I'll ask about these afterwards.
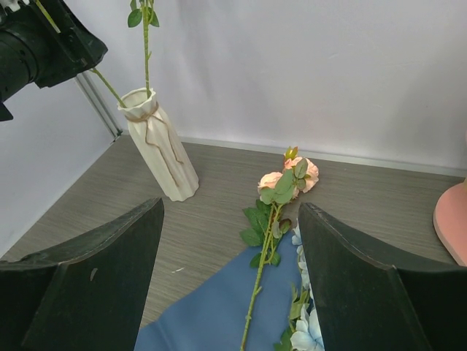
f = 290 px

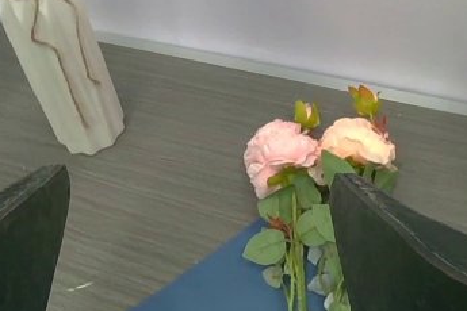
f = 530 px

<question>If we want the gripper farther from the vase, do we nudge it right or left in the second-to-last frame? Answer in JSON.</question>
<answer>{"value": "right"}</answer>
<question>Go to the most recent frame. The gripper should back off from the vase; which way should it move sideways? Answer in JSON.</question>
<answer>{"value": "right"}</answer>
